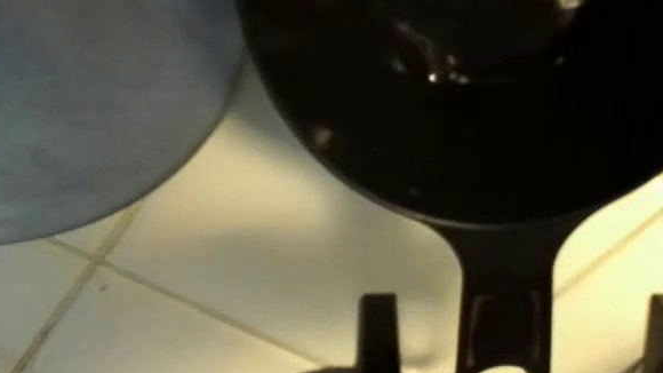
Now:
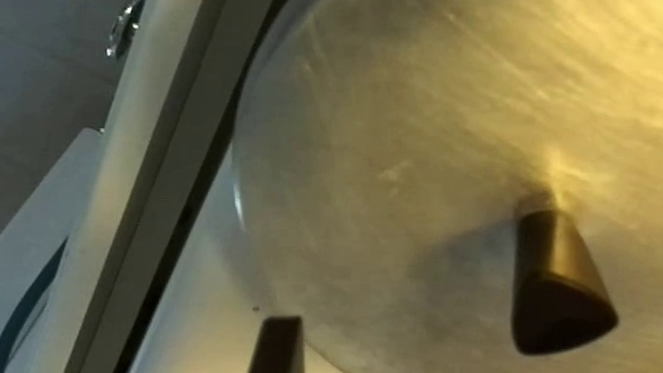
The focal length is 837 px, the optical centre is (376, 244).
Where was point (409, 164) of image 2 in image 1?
out of view
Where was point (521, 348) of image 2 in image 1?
out of view
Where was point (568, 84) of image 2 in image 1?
out of view
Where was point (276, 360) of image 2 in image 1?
on the gripper
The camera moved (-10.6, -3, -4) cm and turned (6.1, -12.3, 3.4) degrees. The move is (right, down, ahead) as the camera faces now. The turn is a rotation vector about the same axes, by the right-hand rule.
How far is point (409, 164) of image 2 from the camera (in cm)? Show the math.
Match in image 1: out of view, so can't triangulate
Estimated depth: about 19.5 cm
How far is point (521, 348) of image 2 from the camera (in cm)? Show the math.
Match in image 1: out of view, so can't triangulate
Estimated depth: about 17.9 cm
